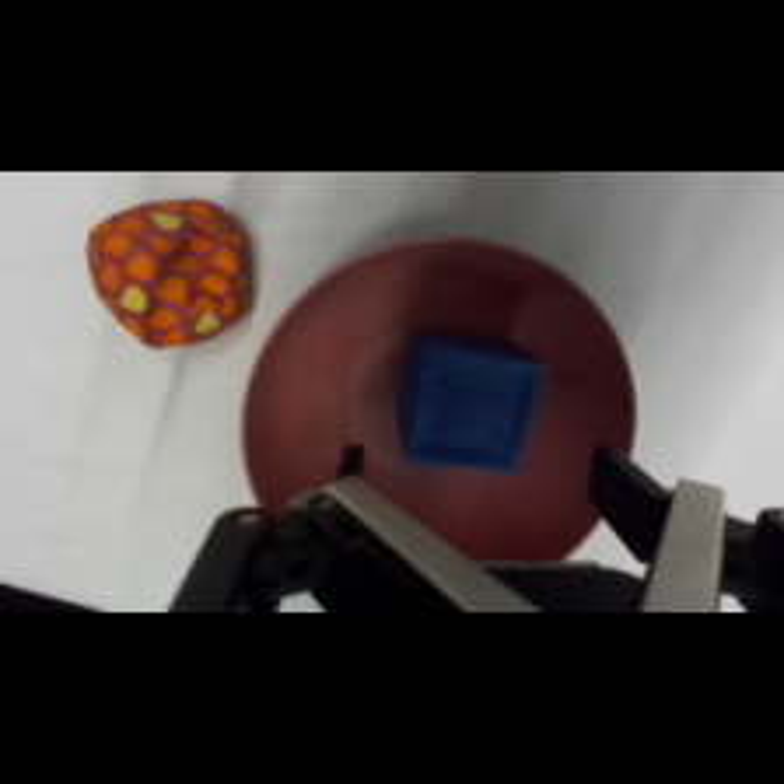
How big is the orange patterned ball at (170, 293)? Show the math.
True size ≈ 6.2 cm
Edge pixels: (164, 203), (175, 346)
Size in the image = √((175 - 164)² + (346 - 203)²) = 143 px
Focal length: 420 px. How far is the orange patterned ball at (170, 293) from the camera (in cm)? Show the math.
Depth = focal length · true size / size in the image = 420 · 6.2 / 143 = 18.2 cm
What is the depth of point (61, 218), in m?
0.212
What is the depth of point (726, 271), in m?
0.240
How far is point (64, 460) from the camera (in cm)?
24.5
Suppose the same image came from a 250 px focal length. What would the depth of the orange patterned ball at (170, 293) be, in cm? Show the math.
Depth = focal length · true size / size in the image = 250 · 6.2 / 143 = 10.8 cm
